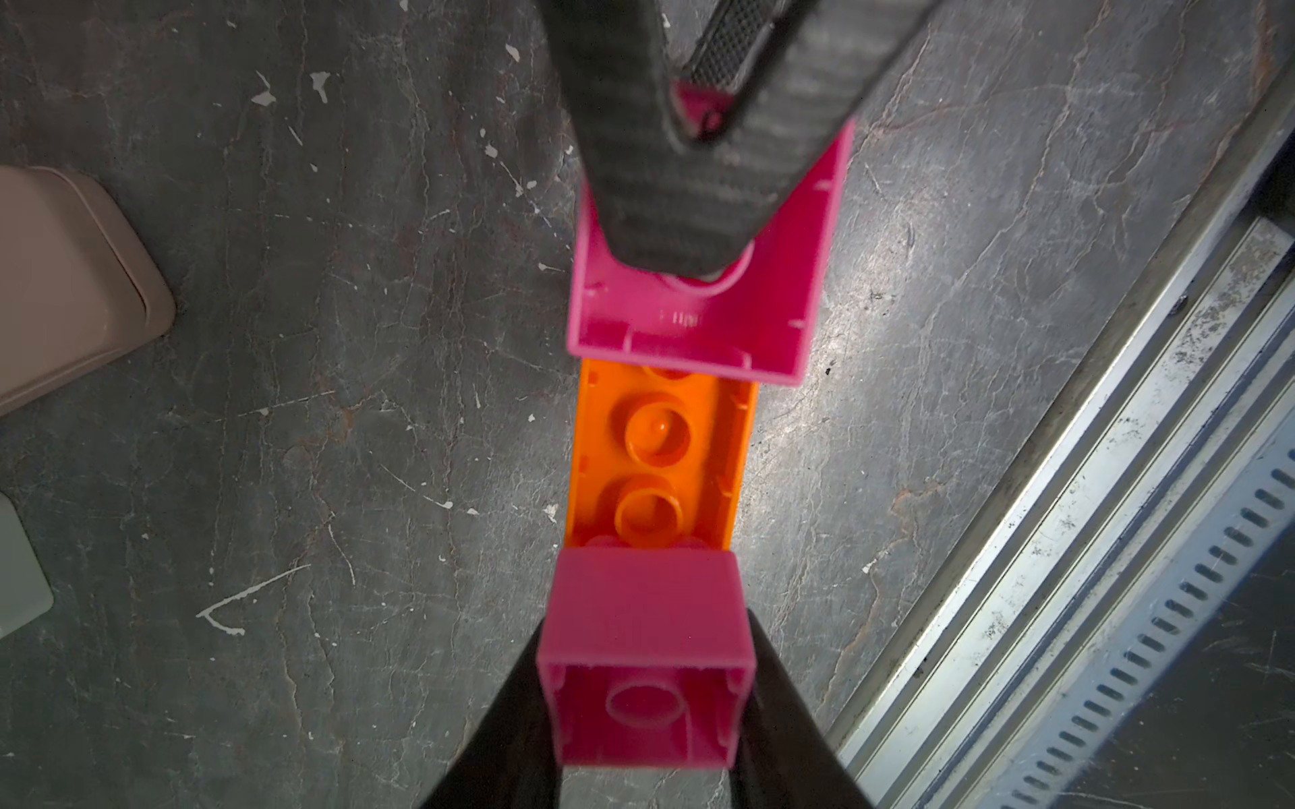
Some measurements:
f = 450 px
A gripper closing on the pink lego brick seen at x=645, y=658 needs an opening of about 3.0 centimeters.
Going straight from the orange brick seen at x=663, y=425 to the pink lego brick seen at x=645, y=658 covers 3.6 centimeters.
